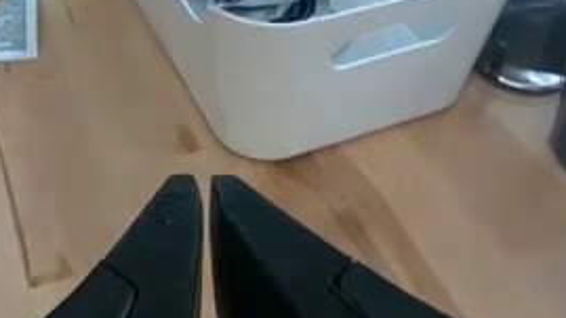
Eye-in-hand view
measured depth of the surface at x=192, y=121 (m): 0.323
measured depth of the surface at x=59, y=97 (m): 0.326
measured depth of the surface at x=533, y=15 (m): 0.321
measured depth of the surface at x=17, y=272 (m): 0.259
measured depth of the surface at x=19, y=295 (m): 0.252
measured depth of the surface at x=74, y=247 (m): 0.269
